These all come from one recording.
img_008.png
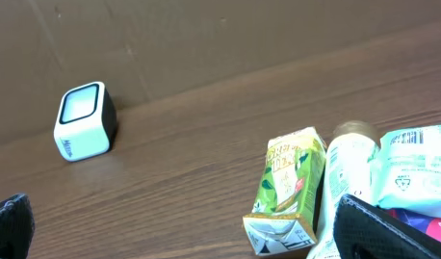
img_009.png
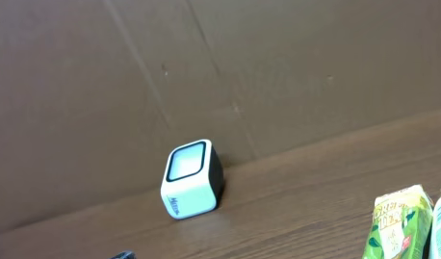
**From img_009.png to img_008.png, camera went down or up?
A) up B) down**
B

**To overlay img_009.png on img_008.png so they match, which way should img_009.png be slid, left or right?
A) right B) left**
B

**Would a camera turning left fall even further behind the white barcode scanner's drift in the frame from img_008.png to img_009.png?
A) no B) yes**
B

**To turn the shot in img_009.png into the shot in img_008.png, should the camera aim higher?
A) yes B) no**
B

